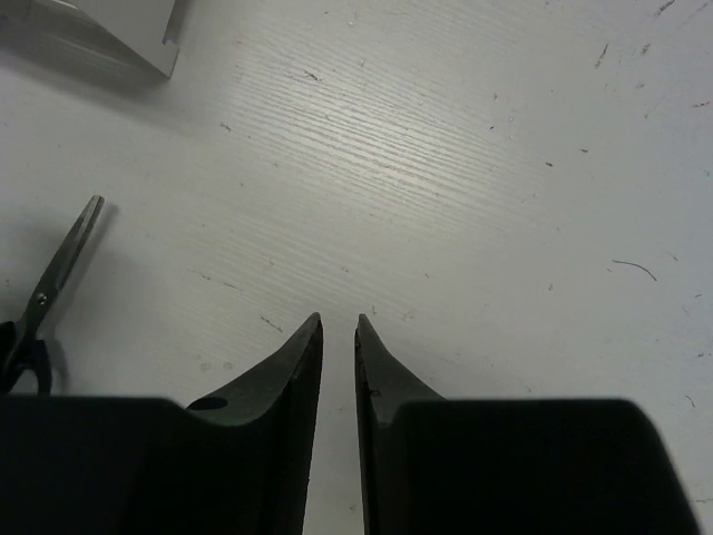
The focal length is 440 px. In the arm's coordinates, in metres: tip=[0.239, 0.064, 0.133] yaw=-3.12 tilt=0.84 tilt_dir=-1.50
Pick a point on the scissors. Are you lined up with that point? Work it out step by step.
Scissors: pixel (23, 353)
Spot straight below the gripper: (358, 291)
Error right in the image ~ -0.211 m
Error up in the image ~ -0.042 m
Image right, in the arm's axes = (cos(yaw), sin(yaw)) = (cos(-3.12), sin(-3.12)) = (-1.000, -0.022)
Image up, in the arm's axes = (-sin(yaw), cos(yaw)) = (0.022, -1.000)
Move = error right * image right + error up * image up = -0.211 * (-1.000, -0.022) + (-0.042) * (0.022, -1.000) = (0.210, 0.047) m
New position = tip + move = (0.239, 0.064) + (0.210, 0.047) = (0.449, 0.111) m
Distance to move = sqrt(0.210**2 + 0.047**2) = 0.215 m
Lined up (within 0.02 m)? 0.215 >= 0.02, so no
